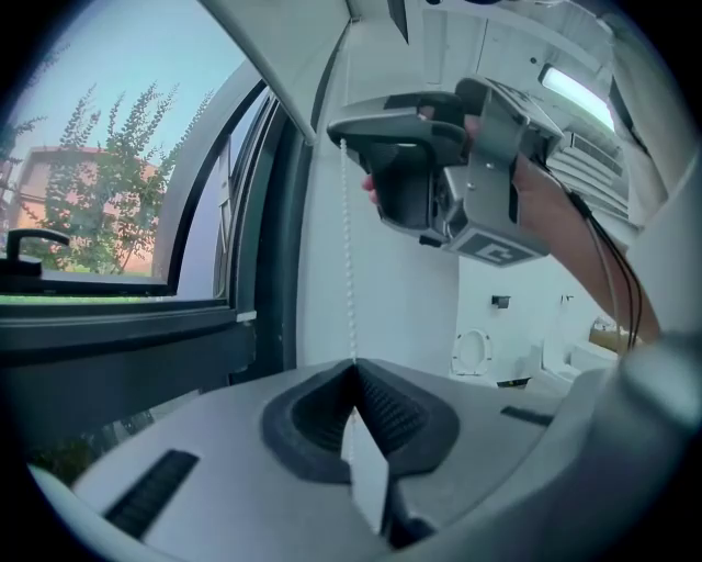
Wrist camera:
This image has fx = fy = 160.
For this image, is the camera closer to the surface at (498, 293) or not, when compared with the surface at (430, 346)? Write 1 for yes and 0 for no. 0
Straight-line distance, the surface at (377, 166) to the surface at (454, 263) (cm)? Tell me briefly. roughly 15.2 cm
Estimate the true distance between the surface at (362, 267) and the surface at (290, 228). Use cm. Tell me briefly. Around 11.7 cm, point to point.
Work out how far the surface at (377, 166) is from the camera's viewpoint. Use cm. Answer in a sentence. That's 12.6 cm.
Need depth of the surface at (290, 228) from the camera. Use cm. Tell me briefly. Close to 22.4 cm.
